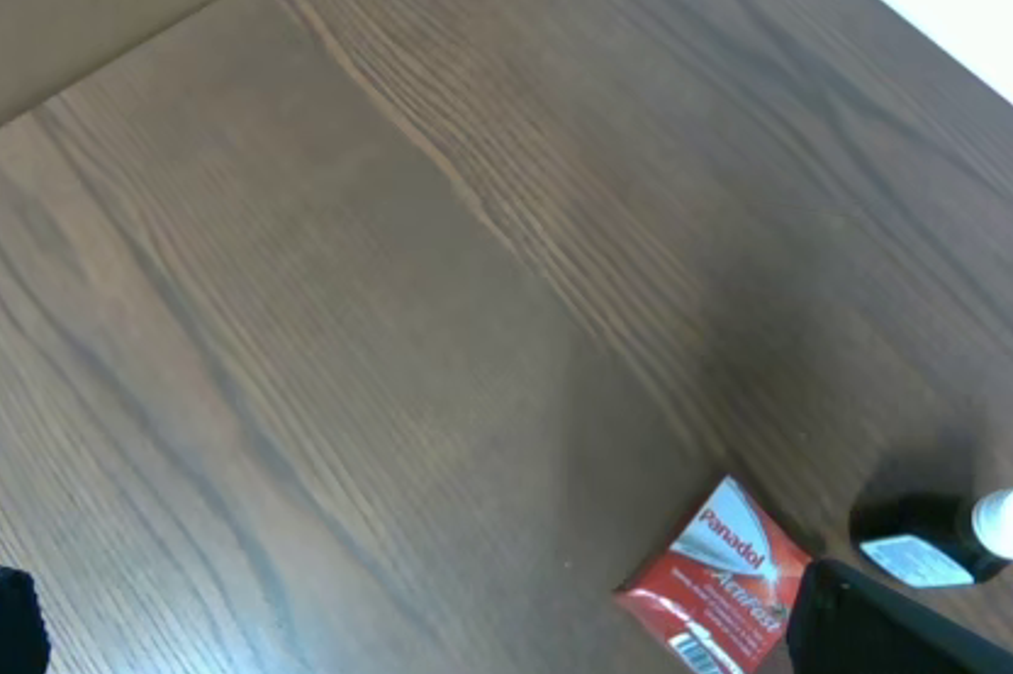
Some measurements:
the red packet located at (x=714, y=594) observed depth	40 centimetres.
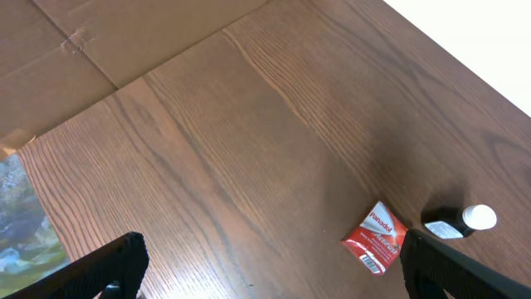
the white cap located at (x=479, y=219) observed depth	34 centimetres.
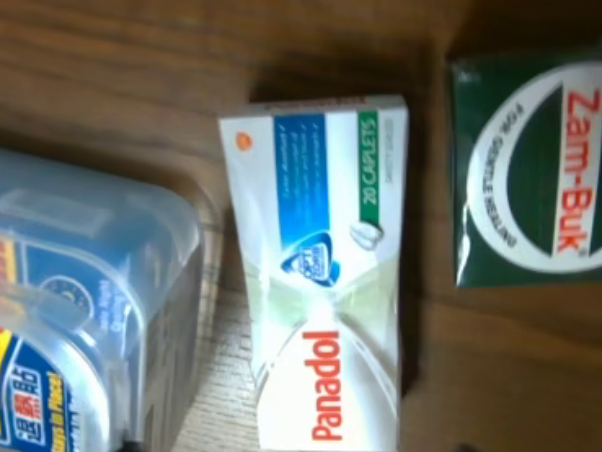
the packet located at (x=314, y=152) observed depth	15 centimetres.
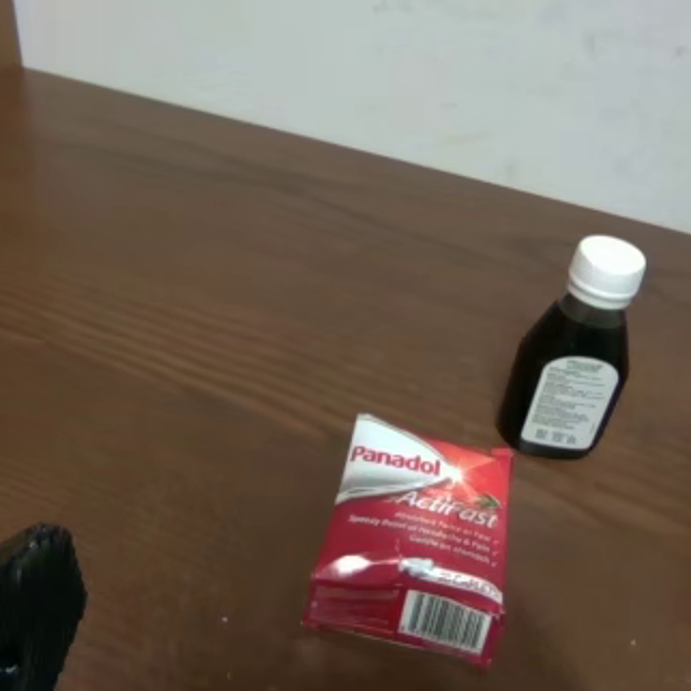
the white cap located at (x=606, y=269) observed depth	29 centimetres.
